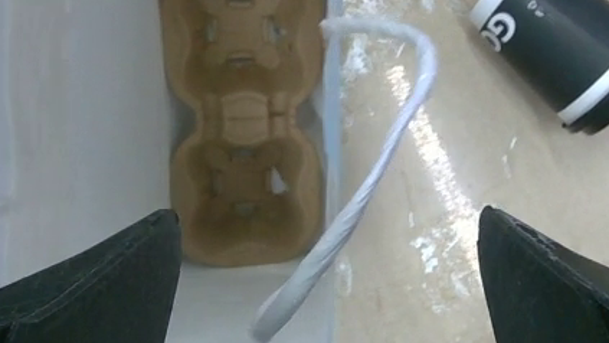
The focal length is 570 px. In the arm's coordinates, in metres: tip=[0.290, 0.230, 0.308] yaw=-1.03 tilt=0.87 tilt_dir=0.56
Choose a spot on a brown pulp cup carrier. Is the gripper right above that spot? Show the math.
Brown pulp cup carrier: at (244, 15)
Spot straight below the gripper: (339, 173)
Error right in the image ≈ -0.070 m
Error up in the image ≈ 0.117 m
Image right, in the arm's axes = (cos(yaw), sin(yaw)) = (cos(-1.03), sin(-1.03)) = (0.515, -0.857)
Image up, in the arm's axes = (-sin(yaw), cos(yaw)) = (0.857, 0.515)
Move = error right · image right + error up · image up = -0.070 · (0.515, -0.857) + 0.117 · (0.857, 0.515) = (0.064, 0.120) m
Target = tip + move = (0.290, 0.230) + (0.064, 0.120) = (0.354, 0.350) m
Distance to move = √(0.064² + 0.120²) = 0.136 m
Lined up (within 0.02 m)? 0.136 ≥ 0.02, so no
